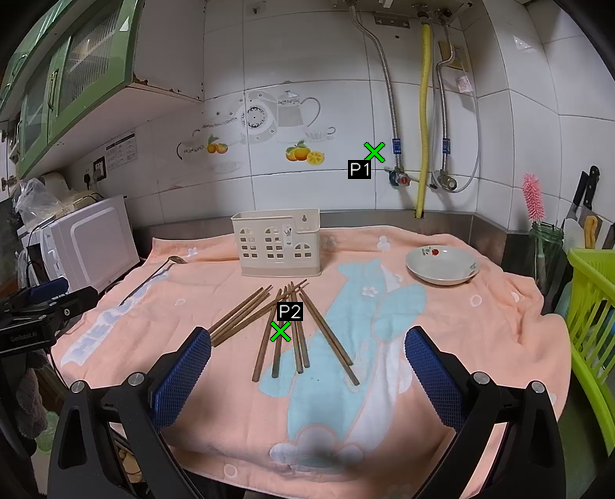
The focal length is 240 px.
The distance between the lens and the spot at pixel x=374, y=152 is 57.3 centimeters.
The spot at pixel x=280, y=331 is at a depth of 37.0 centimeters.
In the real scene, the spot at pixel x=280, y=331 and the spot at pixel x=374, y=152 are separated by 49.0 centimeters, point to point.
